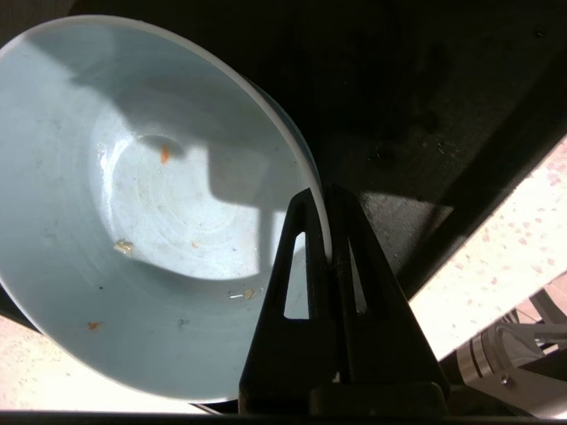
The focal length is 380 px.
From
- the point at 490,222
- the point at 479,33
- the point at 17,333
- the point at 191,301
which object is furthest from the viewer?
the point at 17,333

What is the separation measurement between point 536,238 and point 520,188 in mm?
25

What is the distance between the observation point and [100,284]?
0.17 meters

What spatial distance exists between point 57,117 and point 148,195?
48 millimetres

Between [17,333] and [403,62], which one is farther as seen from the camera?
[17,333]

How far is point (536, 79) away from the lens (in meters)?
0.12

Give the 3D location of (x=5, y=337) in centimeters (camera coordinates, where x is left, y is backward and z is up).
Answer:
(21.6, -29.9, -9.8)

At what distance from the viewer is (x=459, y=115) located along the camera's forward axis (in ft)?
0.45

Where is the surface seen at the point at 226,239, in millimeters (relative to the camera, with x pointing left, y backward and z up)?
(27, -180, -13)

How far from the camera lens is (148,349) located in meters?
0.17

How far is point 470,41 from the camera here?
124mm

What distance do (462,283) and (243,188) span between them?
0.11 metres

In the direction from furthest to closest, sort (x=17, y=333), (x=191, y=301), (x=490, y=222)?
(x=17, y=333)
(x=191, y=301)
(x=490, y=222)

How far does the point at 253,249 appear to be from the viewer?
0.589ft

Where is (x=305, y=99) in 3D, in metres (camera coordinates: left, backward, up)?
(-0.009, -0.150, 0.045)

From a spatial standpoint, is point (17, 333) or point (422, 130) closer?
point (422, 130)

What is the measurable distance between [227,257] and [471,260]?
0.11 m

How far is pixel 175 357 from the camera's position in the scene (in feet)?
0.55

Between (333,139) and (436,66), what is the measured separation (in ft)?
0.15

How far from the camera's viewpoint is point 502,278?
0.16 metres

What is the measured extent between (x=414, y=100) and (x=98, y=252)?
15.1 cm

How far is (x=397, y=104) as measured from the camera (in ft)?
0.46

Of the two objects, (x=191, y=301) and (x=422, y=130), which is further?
(x=191, y=301)
